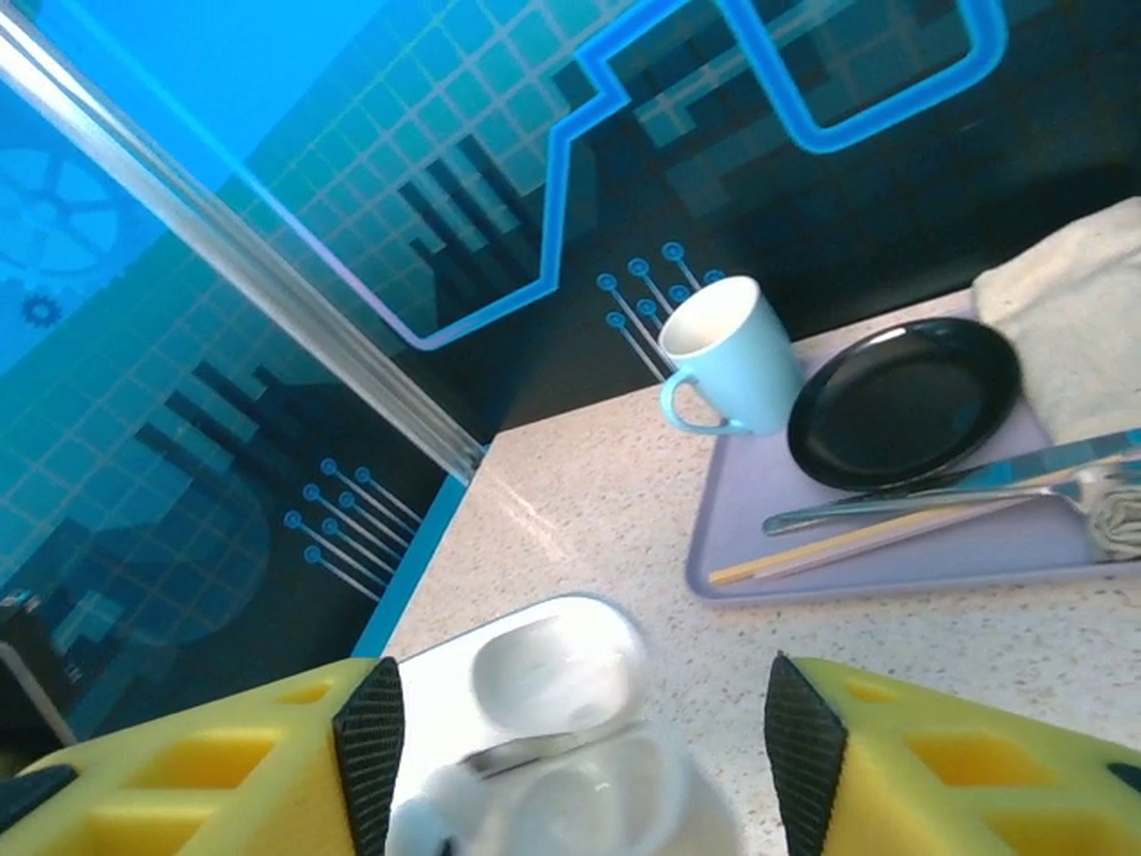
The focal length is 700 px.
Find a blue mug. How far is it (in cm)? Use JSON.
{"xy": [730, 366], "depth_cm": 49.2}
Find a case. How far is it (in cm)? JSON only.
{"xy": [544, 674], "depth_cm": 10.7}
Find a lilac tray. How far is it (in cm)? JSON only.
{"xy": [892, 557], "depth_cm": 40.4}
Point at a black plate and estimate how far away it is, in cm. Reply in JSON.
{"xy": [901, 402], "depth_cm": 46.5}
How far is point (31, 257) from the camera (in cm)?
62.4
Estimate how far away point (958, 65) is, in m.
0.421
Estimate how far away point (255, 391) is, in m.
0.747
